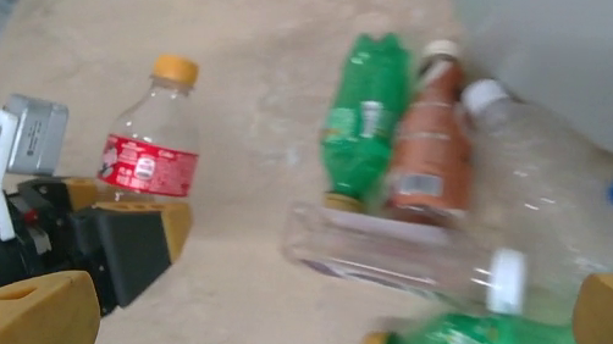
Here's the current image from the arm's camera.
Input: When sorting by increasing size, is it an error if the brown bottle seen at <430, 171> comes earlier than the white cap seen at <509, 266>?
Output: yes
Input: If the camera turned toward the brown bottle seen at <430, 171> and badly overshot, from which edge of the view would the brown bottle seen at <430, 171> leave, left or right?
Output: left
Input: Would the gripper need to open less wide for the brown bottle seen at <430, 171> than for the white cap seen at <509, 266>?
Output: no
